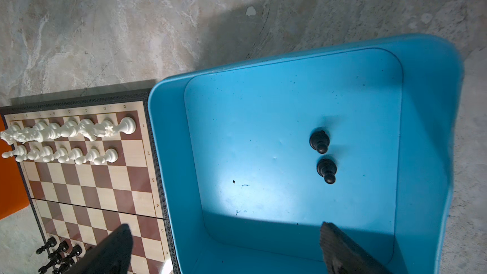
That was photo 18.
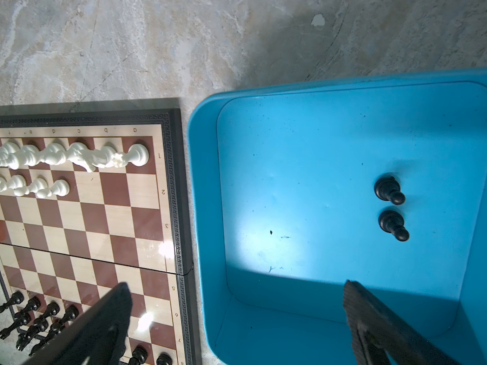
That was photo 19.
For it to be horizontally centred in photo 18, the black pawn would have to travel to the left.
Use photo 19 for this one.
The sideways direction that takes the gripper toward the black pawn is right.
